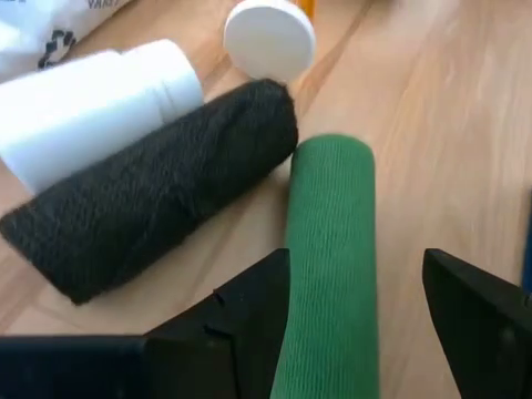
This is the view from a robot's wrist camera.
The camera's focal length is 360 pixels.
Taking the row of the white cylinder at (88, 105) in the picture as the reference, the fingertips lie below it.
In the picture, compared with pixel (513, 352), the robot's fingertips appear higher.
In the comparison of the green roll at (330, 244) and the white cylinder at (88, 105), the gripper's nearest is the green roll.
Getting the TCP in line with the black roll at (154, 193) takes 6.5 cm left and 1.7 cm up.
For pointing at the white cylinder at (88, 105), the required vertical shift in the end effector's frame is up.
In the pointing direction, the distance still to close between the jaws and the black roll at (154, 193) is 1.4 cm.
